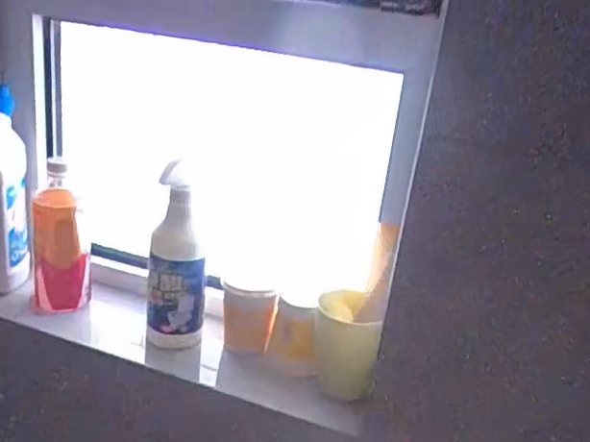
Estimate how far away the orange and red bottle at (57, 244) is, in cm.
62.4
